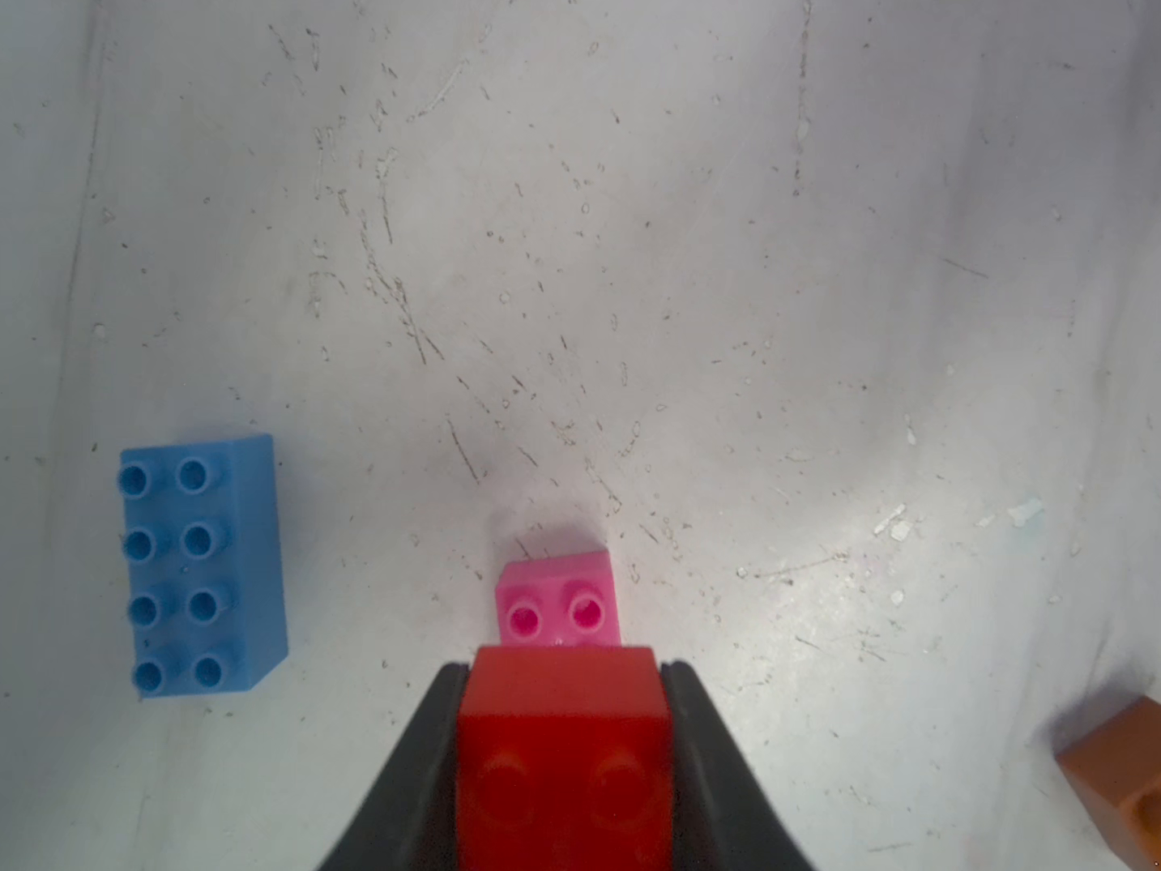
estimated depth of the pink brick at (x=557, y=600) = 144 mm
the blue brick at (x=200, y=567) / the red lego brick at (x=562, y=749) distance = 118 mm
